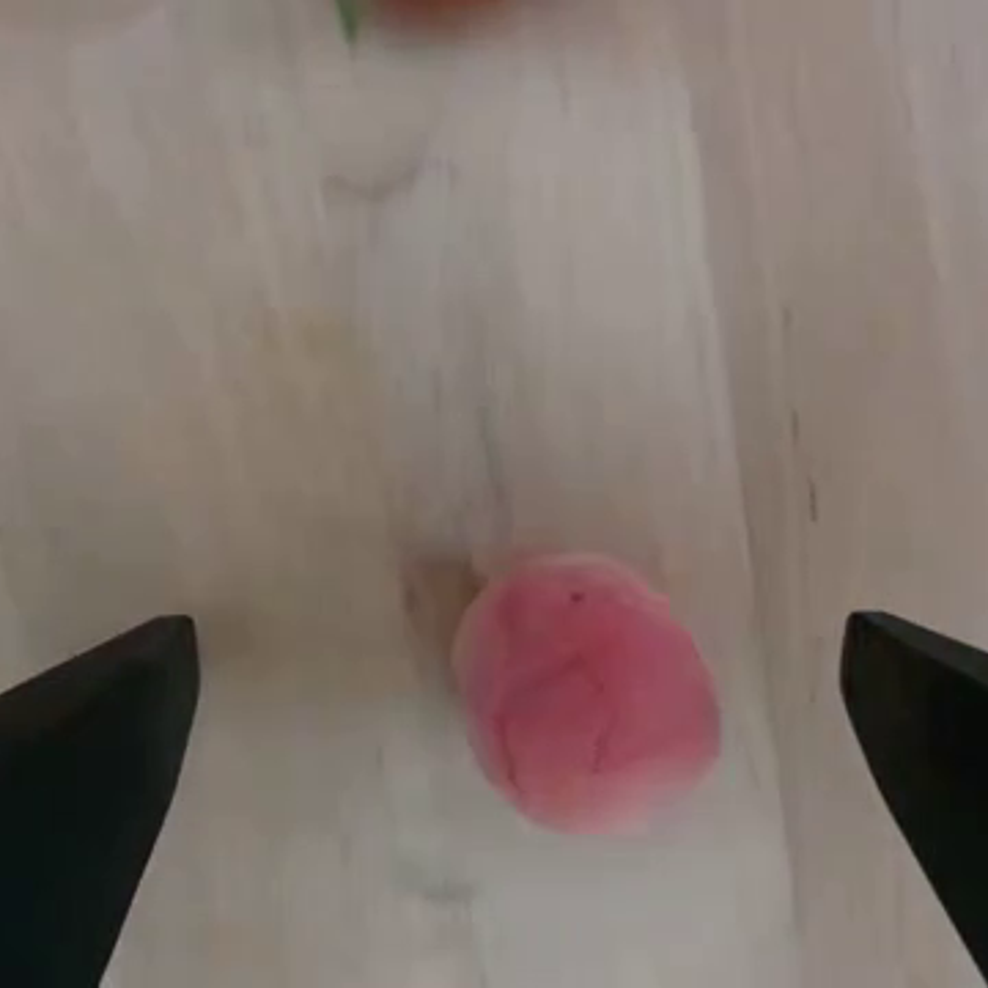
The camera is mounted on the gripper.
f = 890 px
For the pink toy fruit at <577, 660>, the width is 0.03 meters.
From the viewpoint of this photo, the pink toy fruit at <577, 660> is 0.10 meters away.
